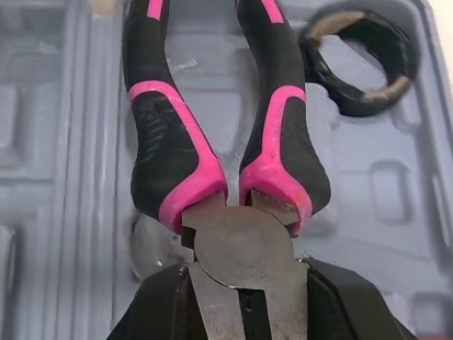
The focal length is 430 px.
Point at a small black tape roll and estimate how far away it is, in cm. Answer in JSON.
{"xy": [355, 63], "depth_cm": 16.8}
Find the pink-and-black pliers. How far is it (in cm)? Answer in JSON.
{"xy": [163, 145], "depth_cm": 10.5}
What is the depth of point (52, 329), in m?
0.127
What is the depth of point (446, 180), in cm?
15.1
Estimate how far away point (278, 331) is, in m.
0.082
